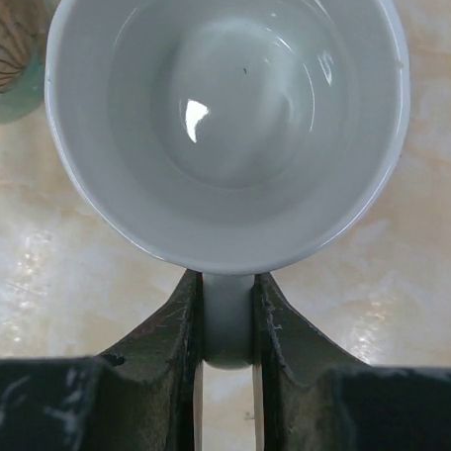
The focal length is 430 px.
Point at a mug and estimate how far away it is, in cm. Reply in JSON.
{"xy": [226, 79], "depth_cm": 13.4}
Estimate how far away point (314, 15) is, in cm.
12.0
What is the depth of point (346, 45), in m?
0.117
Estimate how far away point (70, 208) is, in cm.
20.1
